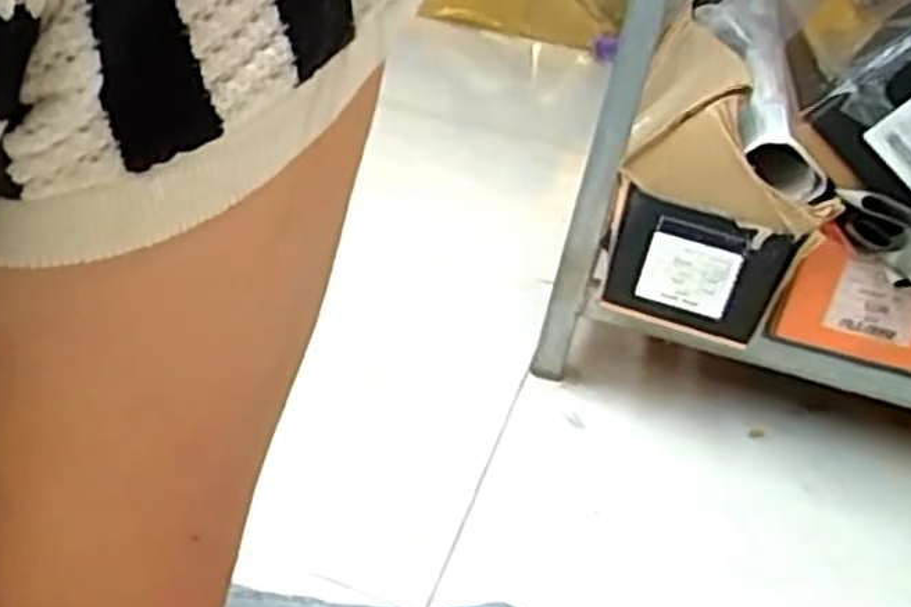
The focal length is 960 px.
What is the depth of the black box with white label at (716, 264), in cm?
112.2
